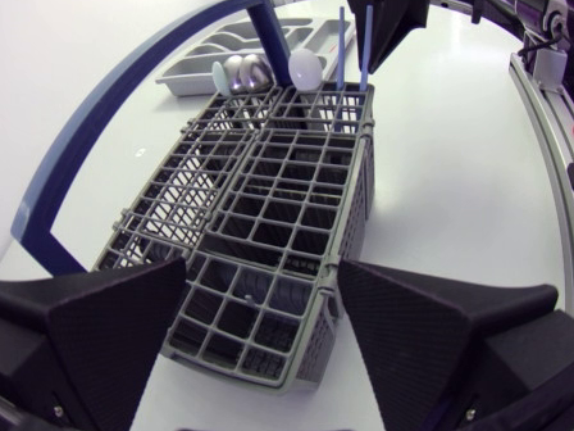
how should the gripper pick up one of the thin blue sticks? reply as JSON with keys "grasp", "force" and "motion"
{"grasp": "pinch the upper end that sticks out above the grid", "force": "light", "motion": "pull straight up along the stick until it clears the grid"}
Please tell me the depth of the spot near [306, 68] as seen from the camera. Report lengths in centimetres. Digits only.
20.3
Less than 50cm from the camera: is that where the surface at [469, 272] is?
Yes.
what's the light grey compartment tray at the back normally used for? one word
storage
Camera distance of the surface at [320, 150]? Report lengths in centimetres. Digits only.
17.8
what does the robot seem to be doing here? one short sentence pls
It seems to be moving utensils between a dishwasher basket and a cutlery tray.
